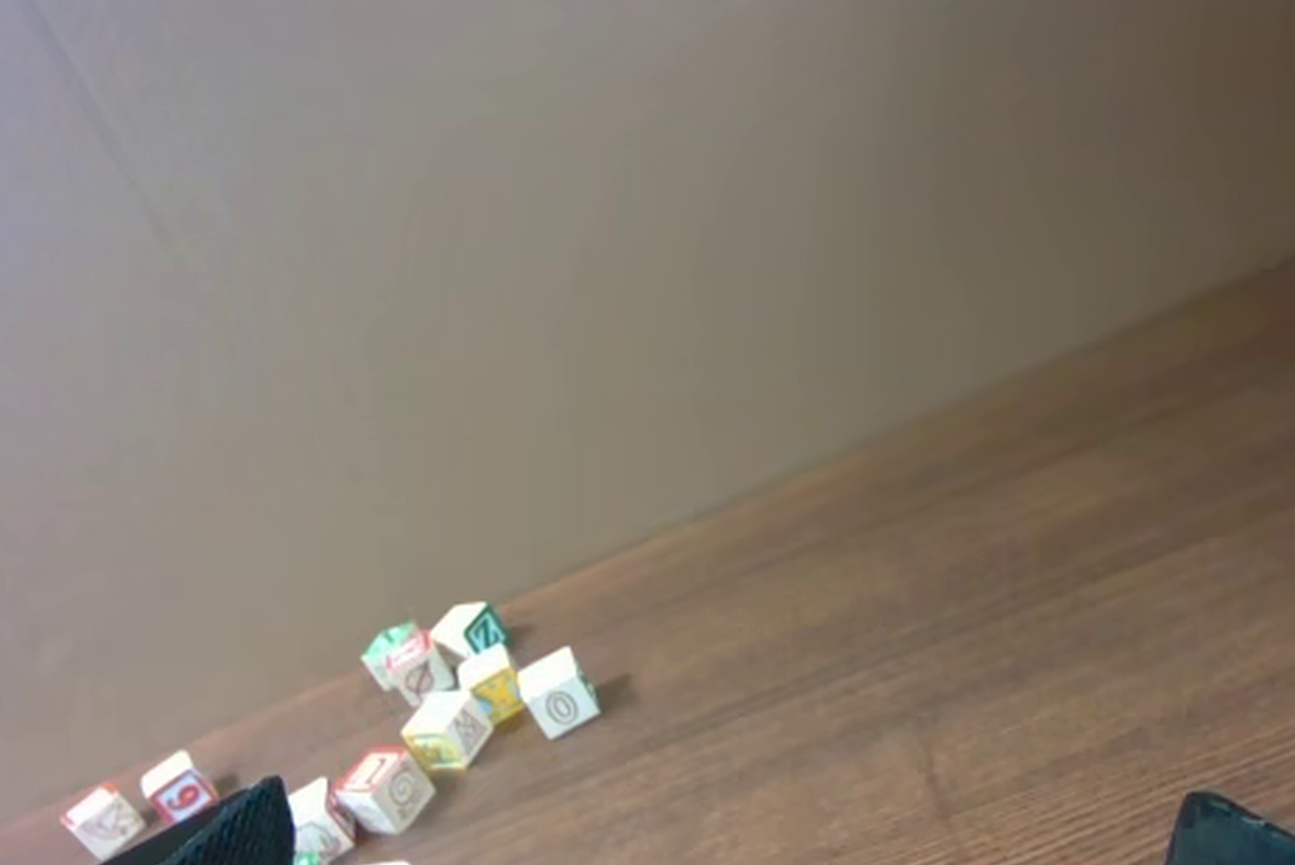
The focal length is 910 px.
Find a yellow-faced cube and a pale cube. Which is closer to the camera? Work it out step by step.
Yellow-faced cube: pixel (488, 673), depth ≈ 49.6 cm
Pale cube: pixel (387, 788), depth ≈ 44.8 cm
Depths: 44.8 < 49.6
Closer to the camera: pale cube
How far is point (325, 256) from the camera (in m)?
0.554
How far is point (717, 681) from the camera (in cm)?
45.2
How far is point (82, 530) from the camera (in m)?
0.603
